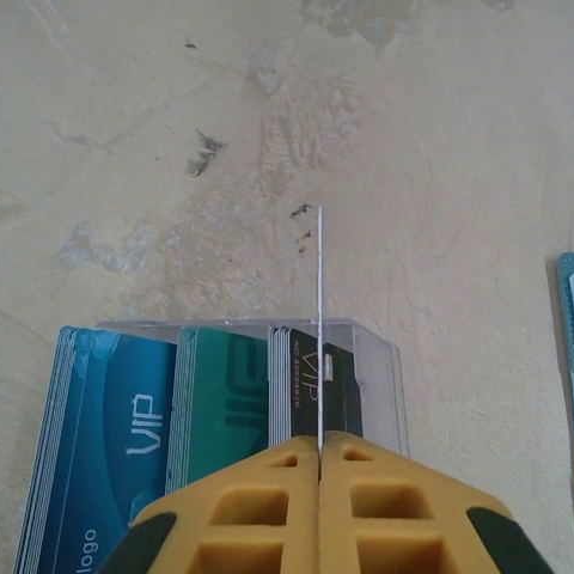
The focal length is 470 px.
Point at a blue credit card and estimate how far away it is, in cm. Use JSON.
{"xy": [101, 457], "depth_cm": 15.3}
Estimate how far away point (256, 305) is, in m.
0.242
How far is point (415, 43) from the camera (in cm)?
30.0
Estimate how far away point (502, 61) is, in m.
0.285
